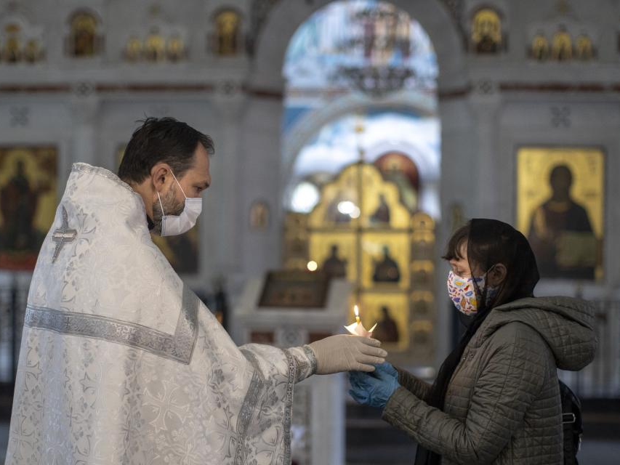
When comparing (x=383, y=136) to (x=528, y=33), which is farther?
(x=383, y=136)

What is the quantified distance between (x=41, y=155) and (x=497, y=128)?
595cm

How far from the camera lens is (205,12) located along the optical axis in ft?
38.9

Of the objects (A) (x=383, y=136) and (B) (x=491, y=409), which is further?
(A) (x=383, y=136)

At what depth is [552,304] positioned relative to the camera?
8.72 feet

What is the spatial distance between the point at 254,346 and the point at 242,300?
12.5ft

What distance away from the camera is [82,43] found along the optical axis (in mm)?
11950

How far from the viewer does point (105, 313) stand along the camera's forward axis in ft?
8.25

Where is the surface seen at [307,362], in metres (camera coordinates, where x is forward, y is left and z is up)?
(2.80, 0.01, -0.40)

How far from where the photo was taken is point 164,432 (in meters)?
2.52

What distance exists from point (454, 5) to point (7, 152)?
242 inches

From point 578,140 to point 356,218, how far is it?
11.4 feet

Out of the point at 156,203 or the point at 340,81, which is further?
the point at 340,81

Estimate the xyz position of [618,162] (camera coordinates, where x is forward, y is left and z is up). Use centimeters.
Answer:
(1153, -388, 88)

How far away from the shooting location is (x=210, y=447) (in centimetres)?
254

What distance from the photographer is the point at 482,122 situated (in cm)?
1149

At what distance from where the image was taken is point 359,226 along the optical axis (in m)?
13.2

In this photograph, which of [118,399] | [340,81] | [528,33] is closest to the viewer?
[118,399]

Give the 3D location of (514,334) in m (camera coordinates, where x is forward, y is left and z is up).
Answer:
(2.60, -0.58, -0.29)

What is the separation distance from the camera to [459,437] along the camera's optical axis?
2.62 metres

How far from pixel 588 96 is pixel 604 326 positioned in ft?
9.37

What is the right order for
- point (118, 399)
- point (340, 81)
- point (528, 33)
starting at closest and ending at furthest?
1. point (118, 399)
2. point (528, 33)
3. point (340, 81)

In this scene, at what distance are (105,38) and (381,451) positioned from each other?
6.63 meters
